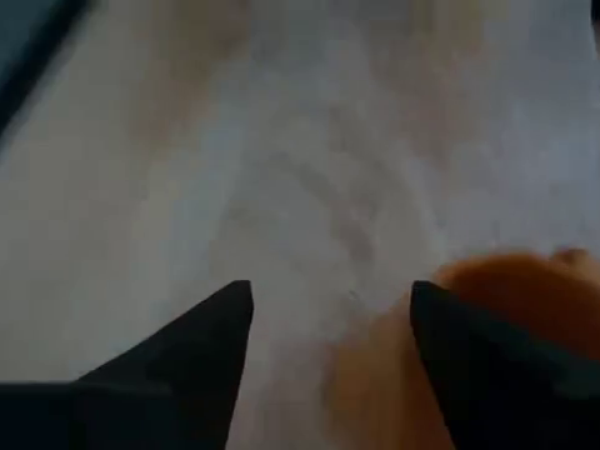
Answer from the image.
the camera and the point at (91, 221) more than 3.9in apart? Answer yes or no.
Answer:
yes
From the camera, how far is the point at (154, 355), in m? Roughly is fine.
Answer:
about 0.06m
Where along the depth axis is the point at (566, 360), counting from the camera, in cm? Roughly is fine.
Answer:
about 6cm
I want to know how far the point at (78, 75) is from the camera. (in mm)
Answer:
about 236mm
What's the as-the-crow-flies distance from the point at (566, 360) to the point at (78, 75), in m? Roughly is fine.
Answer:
about 0.27m
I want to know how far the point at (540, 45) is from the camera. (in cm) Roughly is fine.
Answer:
about 35cm
